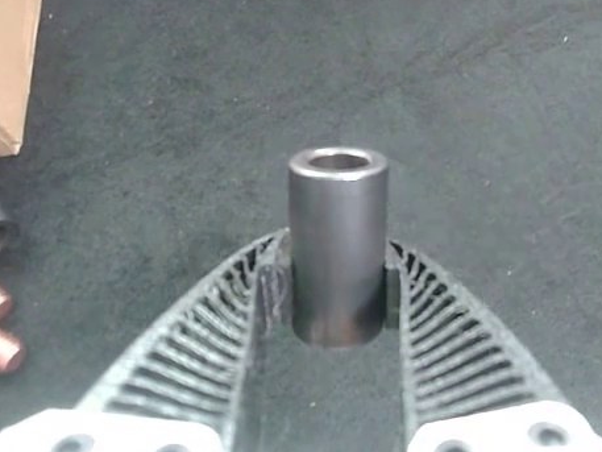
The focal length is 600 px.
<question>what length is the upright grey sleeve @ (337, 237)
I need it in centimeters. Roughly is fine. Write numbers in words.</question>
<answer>four centimetres</answer>
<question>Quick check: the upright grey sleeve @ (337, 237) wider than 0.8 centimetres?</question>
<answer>yep</answer>
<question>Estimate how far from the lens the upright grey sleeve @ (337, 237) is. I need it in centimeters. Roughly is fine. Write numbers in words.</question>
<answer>eleven centimetres</answer>
